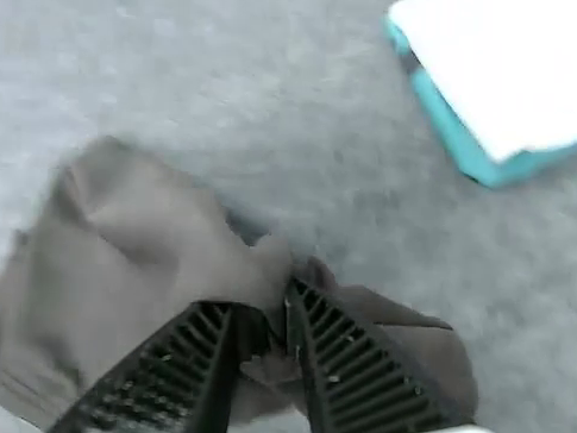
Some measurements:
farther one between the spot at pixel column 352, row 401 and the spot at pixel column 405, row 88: The spot at pixel column 405, row 88.
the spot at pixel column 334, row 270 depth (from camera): 0.359 metres.
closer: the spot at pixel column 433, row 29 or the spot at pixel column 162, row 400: The spot at pixel column 162, row 400.
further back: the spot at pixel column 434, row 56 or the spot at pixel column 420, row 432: The spot at pixel column 434, row 56.
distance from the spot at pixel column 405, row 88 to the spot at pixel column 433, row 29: 0.045 metres.
